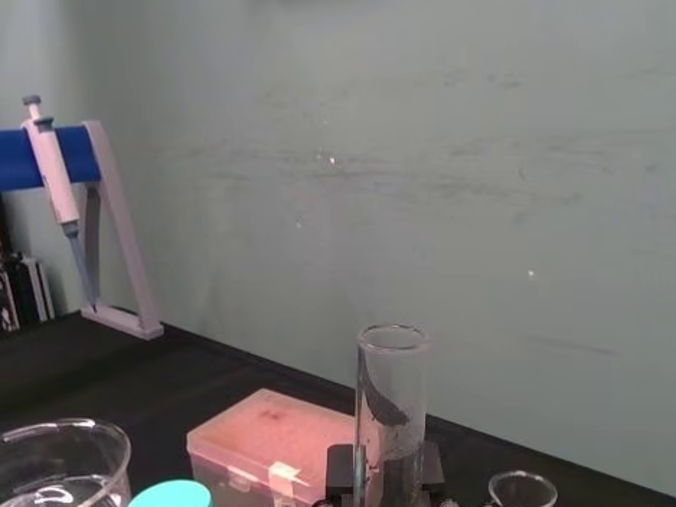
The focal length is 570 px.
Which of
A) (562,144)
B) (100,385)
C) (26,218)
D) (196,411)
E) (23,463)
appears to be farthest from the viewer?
(26,218)

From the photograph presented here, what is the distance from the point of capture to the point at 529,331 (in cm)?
73.8

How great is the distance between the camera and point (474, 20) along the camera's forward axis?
0.689m

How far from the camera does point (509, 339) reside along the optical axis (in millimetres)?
760

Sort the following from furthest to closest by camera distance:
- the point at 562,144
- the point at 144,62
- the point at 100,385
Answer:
the point at 144,62 > the point at 562,144 > the point at 100,385

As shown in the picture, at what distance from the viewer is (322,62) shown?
33.67 inches

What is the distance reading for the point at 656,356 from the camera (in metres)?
0.640

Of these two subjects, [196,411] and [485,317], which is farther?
[485,317]

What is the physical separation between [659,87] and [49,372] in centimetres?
73.7

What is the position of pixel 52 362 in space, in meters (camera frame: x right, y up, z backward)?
(-0.342, -0.131, -0.682)

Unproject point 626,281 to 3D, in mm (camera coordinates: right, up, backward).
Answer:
(332, -32, -644)

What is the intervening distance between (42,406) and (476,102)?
60.1 centimetres

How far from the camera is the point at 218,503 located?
0.405 meters

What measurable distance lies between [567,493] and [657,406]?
0.329 m

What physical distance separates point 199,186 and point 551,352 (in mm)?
727

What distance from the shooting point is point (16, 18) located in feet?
4.786

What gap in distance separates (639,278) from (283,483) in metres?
0.483

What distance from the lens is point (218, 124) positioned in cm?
104.5

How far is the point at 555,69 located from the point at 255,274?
2.117 ft

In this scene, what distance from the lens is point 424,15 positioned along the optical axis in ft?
2.394

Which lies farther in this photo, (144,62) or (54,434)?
(144,62)

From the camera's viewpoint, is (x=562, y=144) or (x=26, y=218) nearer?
(x=562, y=144)

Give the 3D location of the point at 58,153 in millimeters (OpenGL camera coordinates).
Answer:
(-318, 114, -651)
